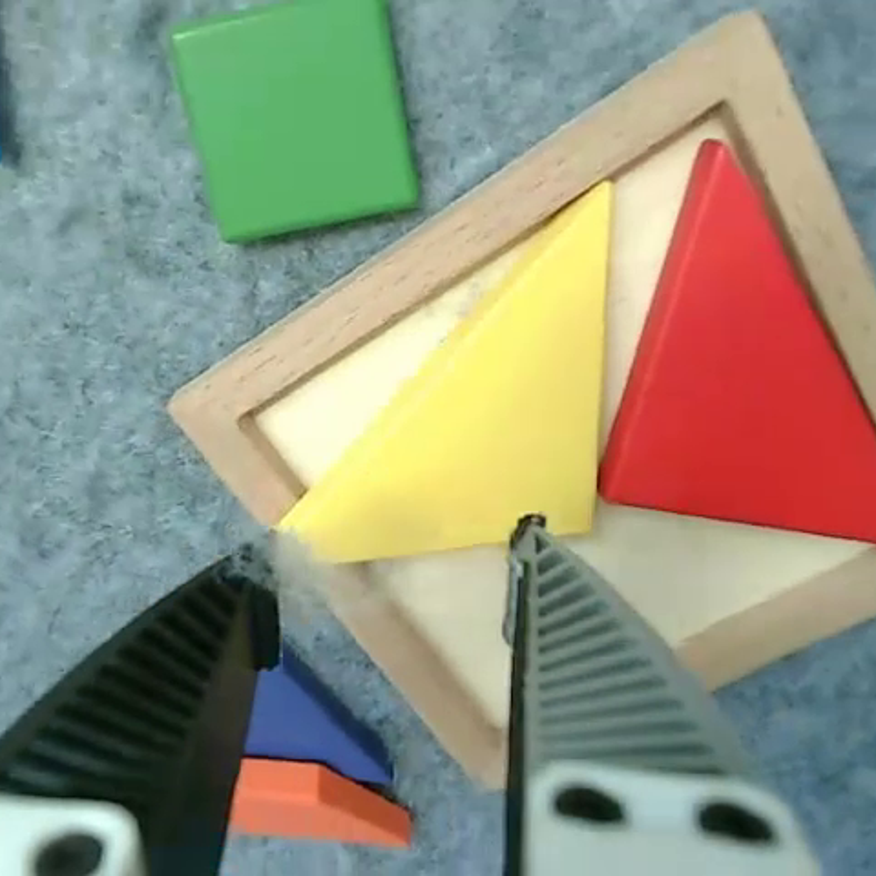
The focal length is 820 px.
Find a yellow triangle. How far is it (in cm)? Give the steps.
Position in the image: (491, 418)
Opposite edges: (434, 347), (595, 490)
Apparent span = sqrt((595 - 434)**2 + (490 - 347)**2) = 215 px
True span ~ 4.2 cm
Depth = focal length * true span / apparent span = 820 * 4.2 / 215 = 16.0 cm
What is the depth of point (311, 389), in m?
0.162
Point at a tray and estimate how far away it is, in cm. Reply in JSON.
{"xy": [473, 221], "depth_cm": 14.0}
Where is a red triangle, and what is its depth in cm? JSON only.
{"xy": [736, 364], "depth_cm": 15.0}
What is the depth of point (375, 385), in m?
0.161
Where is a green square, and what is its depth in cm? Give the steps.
Position in the image: (289, 115)
Opposite edges: (192, 135), (401, 94)
Apparent span = sqrt((401 - 192)**2 + (135 - 94)**2) = 213 px
True span ~ 3.5 cm
Depth = focal length * true span / apparent span = 820 * 3.5 / 213 = 13.5 cm
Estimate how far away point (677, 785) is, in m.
0.075
